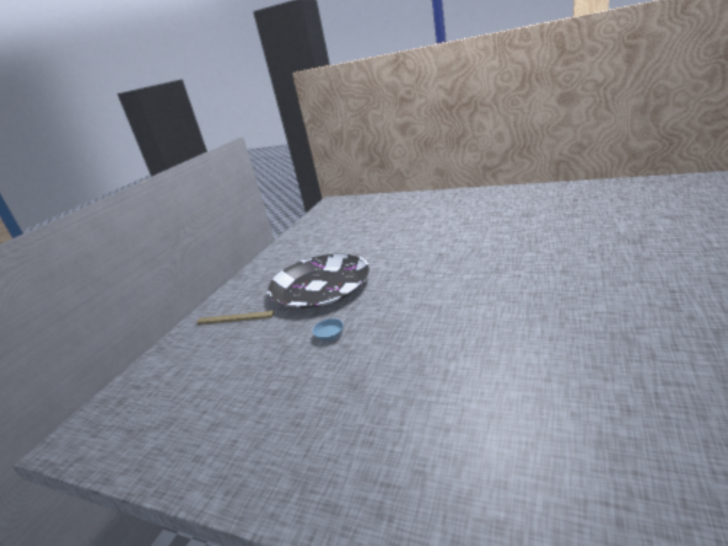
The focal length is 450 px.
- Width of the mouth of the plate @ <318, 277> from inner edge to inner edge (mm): 203
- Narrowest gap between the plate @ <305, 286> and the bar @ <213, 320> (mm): 16
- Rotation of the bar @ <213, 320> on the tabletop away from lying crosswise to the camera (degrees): 7
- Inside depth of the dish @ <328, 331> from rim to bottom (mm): 11
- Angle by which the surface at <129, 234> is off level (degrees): 90
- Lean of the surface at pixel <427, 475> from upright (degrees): 90
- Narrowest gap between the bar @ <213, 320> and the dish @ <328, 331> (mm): 116
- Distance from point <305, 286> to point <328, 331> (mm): 186
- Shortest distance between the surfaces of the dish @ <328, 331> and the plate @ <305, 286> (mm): 44
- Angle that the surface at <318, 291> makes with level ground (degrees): 0
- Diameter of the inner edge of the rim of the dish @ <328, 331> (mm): 51
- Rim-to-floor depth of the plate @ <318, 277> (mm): 20
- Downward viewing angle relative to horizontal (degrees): 27
